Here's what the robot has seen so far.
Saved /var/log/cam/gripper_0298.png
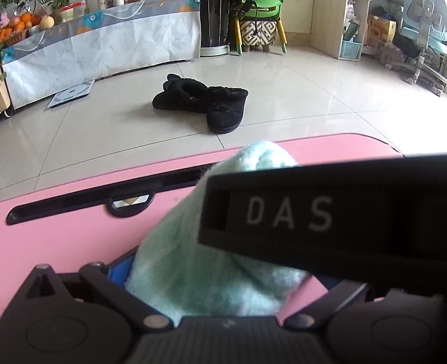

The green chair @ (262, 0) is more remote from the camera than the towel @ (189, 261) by 105.8 cm.
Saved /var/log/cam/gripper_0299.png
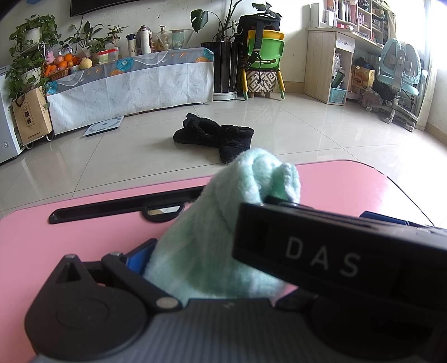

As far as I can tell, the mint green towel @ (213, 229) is 10.4 cm from the camera.
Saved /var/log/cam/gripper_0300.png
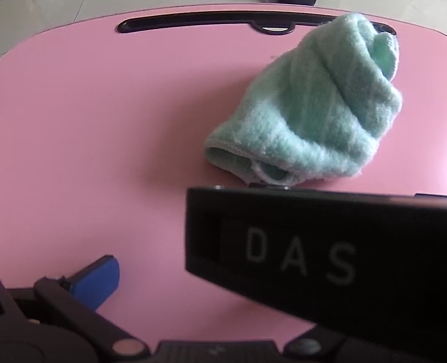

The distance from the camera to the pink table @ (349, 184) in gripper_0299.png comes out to 21.8 cm.
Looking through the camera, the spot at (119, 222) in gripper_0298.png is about 17.3 cm away.
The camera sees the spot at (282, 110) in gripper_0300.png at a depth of 16.2 cm.
